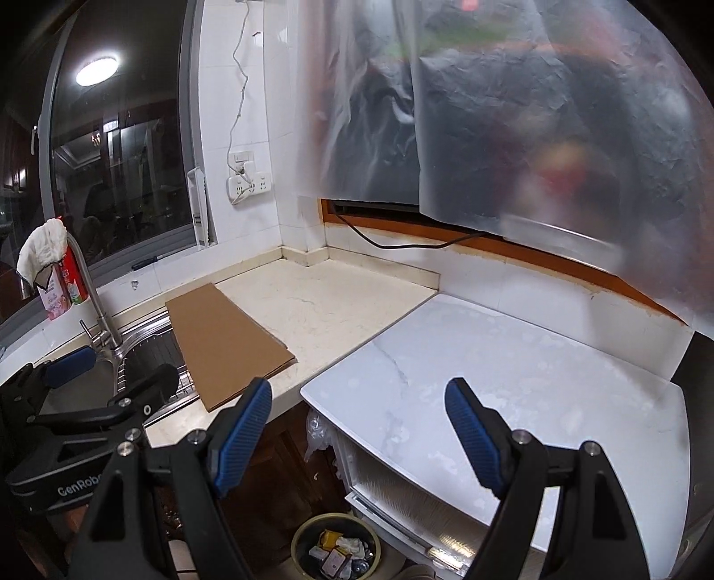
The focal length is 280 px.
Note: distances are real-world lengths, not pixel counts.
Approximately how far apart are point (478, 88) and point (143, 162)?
92.0 centimetres

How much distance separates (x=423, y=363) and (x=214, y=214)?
708 millimetres

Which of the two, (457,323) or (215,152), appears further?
(215,152)

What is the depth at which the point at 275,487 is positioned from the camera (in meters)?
0.452

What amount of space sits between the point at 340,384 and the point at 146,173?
86.4 centimetres

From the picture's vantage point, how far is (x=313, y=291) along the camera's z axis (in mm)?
653

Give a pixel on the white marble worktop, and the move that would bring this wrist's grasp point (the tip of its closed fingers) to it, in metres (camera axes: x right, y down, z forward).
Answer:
(513,379), offset (0.231, 0.073, 0.219)

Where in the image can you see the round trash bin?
[336,553]

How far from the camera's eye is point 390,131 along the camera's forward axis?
46.8 centimetres

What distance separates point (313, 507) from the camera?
583mm

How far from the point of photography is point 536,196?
13.27 inches

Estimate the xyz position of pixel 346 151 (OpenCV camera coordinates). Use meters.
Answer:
(-0.024, -0.352, 0.554)

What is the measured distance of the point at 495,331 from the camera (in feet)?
1.501

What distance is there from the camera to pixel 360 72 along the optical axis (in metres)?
0.435

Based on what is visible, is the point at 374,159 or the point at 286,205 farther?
the point at 286,205

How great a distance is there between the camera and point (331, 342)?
468 millimetres

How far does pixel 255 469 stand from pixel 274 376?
7.40 inches

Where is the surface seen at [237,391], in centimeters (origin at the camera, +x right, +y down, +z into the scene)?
(-17.5, 12.5, 35.5)

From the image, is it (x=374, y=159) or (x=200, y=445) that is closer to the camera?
(x=200, y=445)
